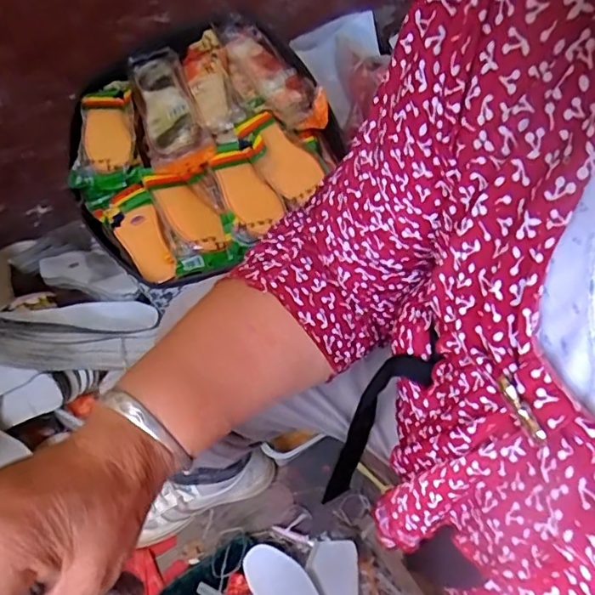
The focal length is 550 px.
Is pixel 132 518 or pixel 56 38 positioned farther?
pixel 56 38

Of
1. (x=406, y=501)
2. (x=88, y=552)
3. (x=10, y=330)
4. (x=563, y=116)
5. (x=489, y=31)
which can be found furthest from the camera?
(x=10, y=330)

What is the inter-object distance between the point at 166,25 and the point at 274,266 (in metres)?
0.826

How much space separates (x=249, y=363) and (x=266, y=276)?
58 millimetres

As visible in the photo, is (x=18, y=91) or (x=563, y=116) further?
(x=18, y=91)

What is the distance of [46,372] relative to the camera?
718 millimetres

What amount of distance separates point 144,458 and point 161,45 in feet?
2.575

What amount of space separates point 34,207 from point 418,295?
3.112 feet

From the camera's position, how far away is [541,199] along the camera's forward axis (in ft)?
0.672

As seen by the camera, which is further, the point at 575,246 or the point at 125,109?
the point at 125,109

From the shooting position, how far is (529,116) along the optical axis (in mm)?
208

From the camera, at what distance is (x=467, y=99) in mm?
232

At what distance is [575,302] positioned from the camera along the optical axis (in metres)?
0.211

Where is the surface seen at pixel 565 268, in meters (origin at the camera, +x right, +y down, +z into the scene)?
(0.103, -0.011, 0.213)

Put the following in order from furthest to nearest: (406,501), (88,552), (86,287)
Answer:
(86,287) > (406,501) > (88,552)

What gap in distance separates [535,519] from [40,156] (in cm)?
102.4

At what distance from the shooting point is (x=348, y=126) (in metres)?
1.055

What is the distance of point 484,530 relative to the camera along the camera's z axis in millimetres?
262

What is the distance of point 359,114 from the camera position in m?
1.038

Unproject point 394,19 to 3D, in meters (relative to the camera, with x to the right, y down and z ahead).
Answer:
(0.228, -0.651, 1.297)

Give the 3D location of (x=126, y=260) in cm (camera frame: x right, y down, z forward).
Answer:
(-21.3, -4.6, 68.9)

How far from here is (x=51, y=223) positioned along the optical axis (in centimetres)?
111.8

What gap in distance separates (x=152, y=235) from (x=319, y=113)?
10.95 inches
